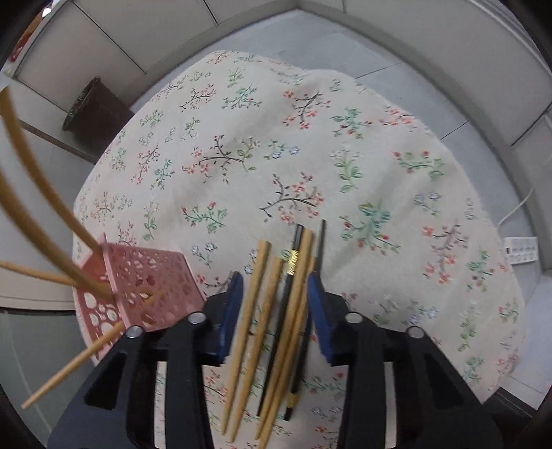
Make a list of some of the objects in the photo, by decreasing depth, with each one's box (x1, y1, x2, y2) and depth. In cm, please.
1. wooden chopstick: [220, 240, 271, 435]; 17.5 cm
2. black chopstick: [257, 224, 304, 416]; 17.5 cm
3. wooden chopstick: [256, 229, 313, 438]; 16.9 cm
4. black chopstick: [284, 220, 326, 421]; 14.8 cm
5. pink plastic basket: [73, 234, 204, 345]; 12.1 cm

